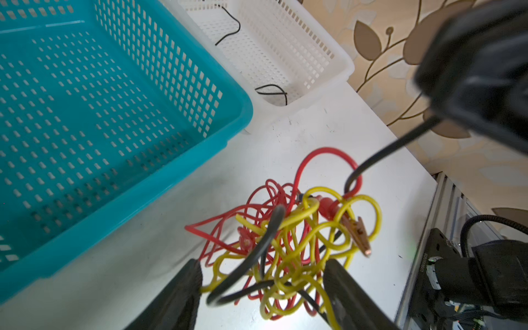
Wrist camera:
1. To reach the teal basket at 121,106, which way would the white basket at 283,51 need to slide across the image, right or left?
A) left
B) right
A)
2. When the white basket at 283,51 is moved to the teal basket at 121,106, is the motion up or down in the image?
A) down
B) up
A)
